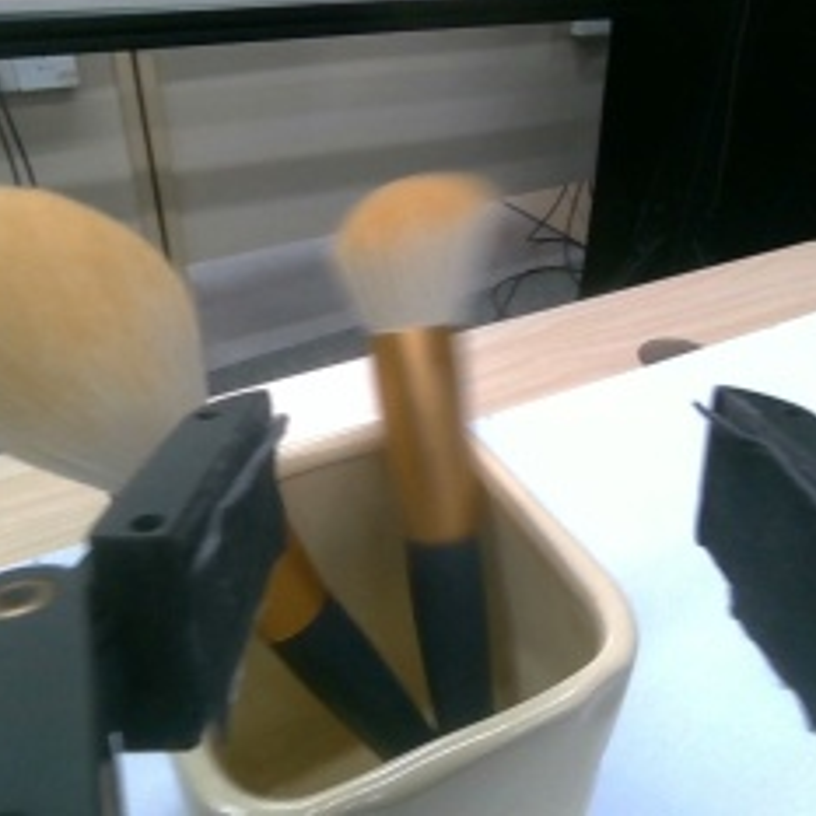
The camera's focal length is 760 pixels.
Operator: How wide is the gold ferrule at (418, 383), for grasping purposes?
Robot: about 1.6 cm
Operator: How long is the gold ferrule at (418, 383), as best you can tell?
Robot: about 4.5 cm
Operator: I need to know which of the makeup brush at (36, 302) and the gold ferrule at (418, 383) is farther from the camera.
Robot: the gold ferrule
Operator: Checking: how far is the gold ferrule at (418, 383) from the makeup brush at (36, 302)?
Robot: about 7.5 cm
